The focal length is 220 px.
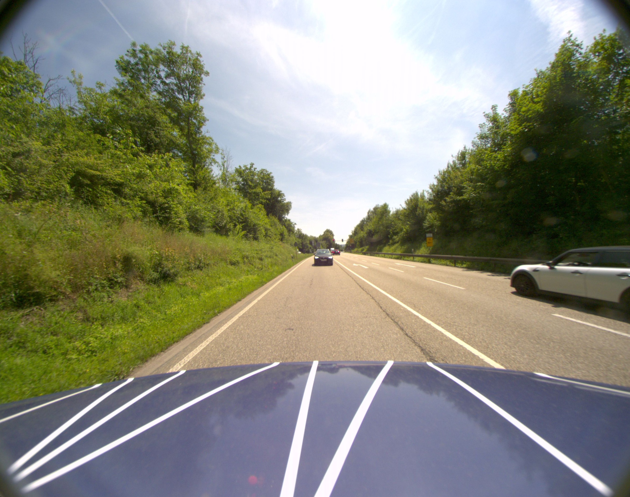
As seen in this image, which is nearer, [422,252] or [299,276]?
[299,276]

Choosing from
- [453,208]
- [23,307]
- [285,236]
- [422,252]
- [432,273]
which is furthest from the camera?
[285,236]

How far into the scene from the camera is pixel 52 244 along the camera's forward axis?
4.97 meters

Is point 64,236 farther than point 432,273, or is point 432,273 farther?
point 432,273

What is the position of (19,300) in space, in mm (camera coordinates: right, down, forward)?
(-5053, 842, 3769)

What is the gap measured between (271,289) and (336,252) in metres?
47.1

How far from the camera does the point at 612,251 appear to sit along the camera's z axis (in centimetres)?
948

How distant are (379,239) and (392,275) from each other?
44.1 m

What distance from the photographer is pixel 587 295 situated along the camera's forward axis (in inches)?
191

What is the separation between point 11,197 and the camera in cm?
585

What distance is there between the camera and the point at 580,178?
41.0ft

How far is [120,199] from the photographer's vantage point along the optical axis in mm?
8724

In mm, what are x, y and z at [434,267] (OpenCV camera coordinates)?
(9059, 1266, 16919)

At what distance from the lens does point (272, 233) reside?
3092cm

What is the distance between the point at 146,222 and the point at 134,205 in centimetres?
74

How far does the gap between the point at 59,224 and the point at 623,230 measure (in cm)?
2109

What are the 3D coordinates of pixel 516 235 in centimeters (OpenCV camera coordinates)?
(1381, -106, 1524)

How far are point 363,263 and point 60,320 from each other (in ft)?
69.5

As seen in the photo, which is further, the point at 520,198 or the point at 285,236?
the point at 285,236

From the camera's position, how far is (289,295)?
808 cm

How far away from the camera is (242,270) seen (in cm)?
1303

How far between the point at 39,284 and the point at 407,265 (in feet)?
64.5

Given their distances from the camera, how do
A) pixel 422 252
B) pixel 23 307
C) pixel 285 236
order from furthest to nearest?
pixel 285 236 → pixel 422 252 → pixel 23 307
